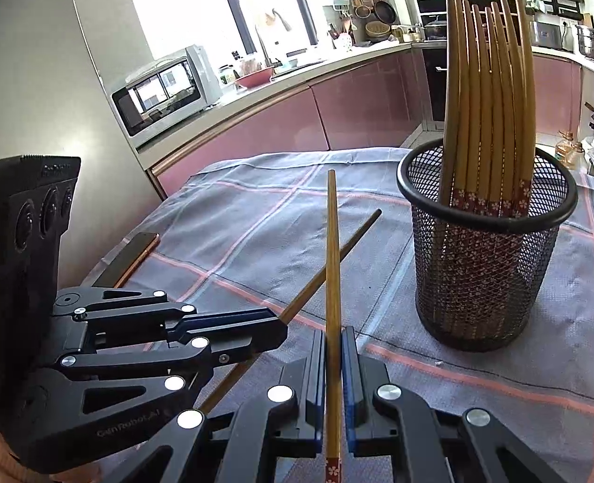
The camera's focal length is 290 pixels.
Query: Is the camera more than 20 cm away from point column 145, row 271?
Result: Yes
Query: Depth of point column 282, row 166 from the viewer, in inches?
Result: In this image, the depth of point column 282, row 166 is roughly 17.0 in.
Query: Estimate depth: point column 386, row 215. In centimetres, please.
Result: In camera coordinates, point column 386, row 215 has a depth of 26.0 cm.
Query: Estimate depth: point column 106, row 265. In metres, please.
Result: The camera is separated from point column 106, row 265 by 0.397 m.
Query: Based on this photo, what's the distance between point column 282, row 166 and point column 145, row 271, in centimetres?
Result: Point column 145, row 271 lies at a distance from point column 282, row 166 of about 24.8 cm.
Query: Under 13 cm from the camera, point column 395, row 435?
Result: Yes
